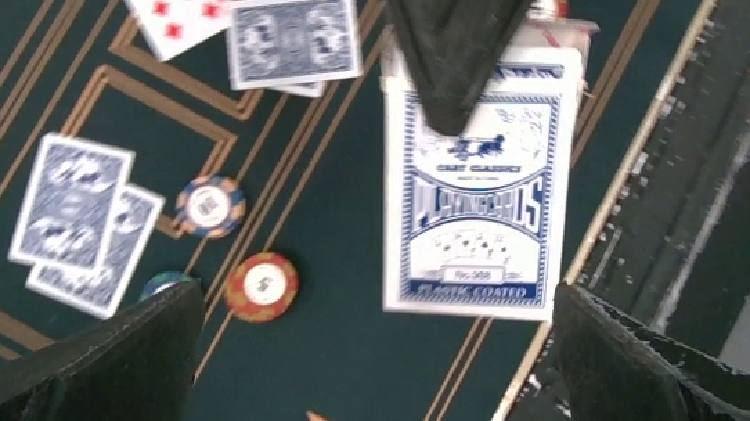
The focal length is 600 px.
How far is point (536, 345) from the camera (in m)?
0.407
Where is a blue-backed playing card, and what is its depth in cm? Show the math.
Position in the image: (79, 173)
Opposite edges: (54, 265), (88, 142)
Apparent span = sqrt((88 - 54)**2 + (265 - 142)**2) = 128 px
Real span ~ 8.6 cm
Depth = focal length * real span / apparent span = 600 * 8.6 / 128 = 40.3 cm
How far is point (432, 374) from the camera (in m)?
0.403
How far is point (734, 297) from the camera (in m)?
0.408
